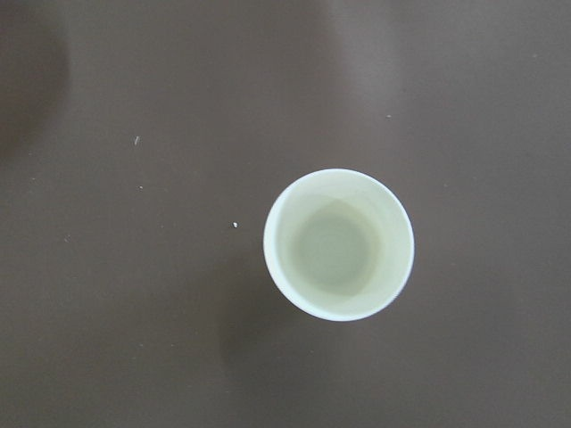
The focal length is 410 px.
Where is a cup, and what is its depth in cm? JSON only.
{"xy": [340, 240], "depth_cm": 29.1}
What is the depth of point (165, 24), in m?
0.33
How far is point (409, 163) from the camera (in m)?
0.30
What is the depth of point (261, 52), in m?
0.32
